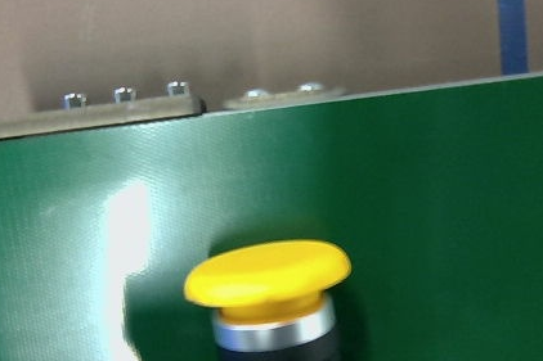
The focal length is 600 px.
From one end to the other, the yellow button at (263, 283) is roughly 4.1 centimeters.
